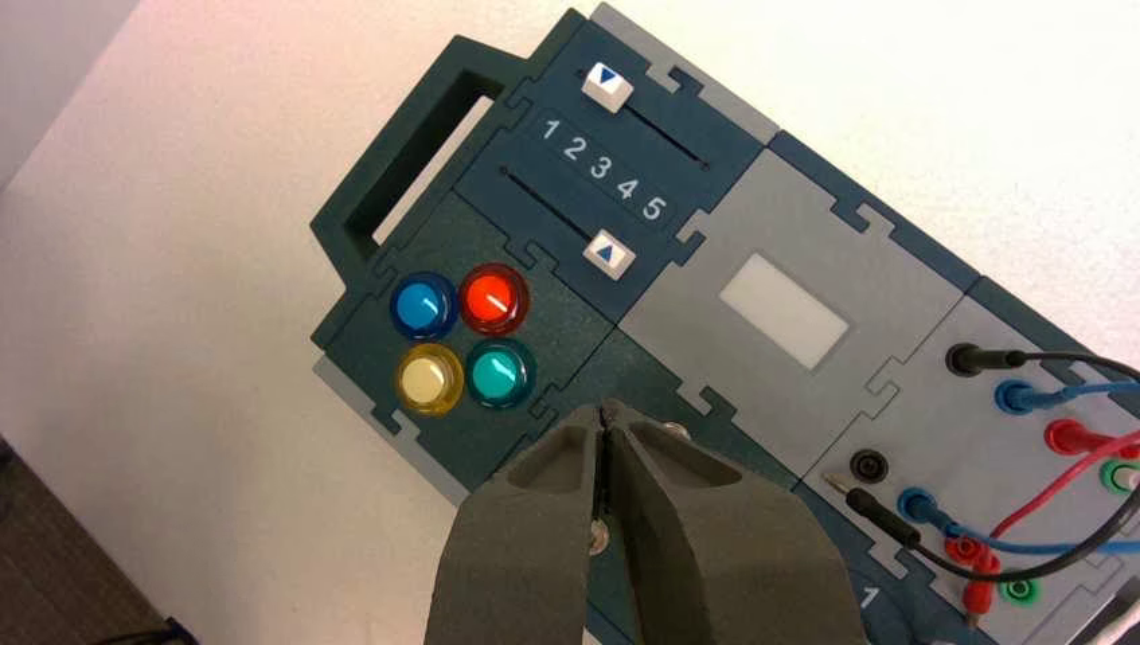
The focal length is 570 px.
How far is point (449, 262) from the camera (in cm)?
26.7
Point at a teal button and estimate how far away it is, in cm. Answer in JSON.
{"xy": [498, 374], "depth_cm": 25.1}
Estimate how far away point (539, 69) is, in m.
0.264
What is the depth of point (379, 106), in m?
0.373
